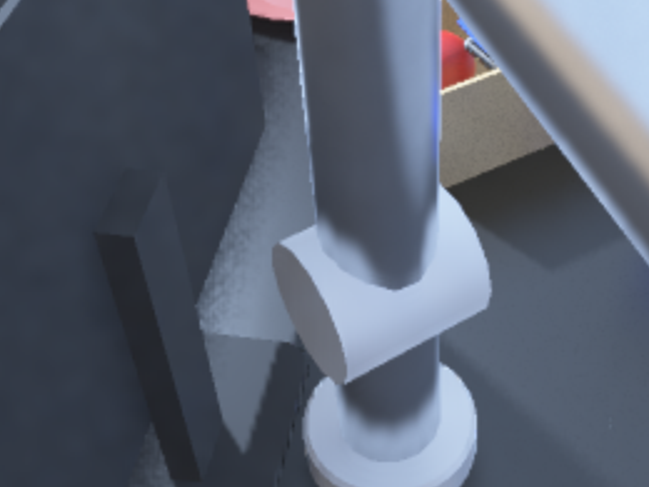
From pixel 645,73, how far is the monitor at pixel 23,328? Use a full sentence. As the crow flies, pixel 645,73 to the monitor at pixel 23,328 is 0.381 metres.
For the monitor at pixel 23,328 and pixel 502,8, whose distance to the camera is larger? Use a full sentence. From the camera's viewpoint, the farther of the monitor at pixel 23,328 and pixel 502,8 is the monitor at pixel 23,328.
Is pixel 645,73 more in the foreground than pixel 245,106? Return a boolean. True
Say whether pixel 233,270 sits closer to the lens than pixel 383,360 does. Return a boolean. False
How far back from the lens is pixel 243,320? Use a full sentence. The picture puts pixel 243,320 at a depth of 0.990 metres.
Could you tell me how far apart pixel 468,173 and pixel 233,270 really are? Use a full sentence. Measured in 3D, the distance from pixel 468,173 to pixel 233,270 is 0.242 metres.
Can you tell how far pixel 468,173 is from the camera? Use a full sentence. From where the picture was taken, pixel 468,173 is about 1.079 metres away.
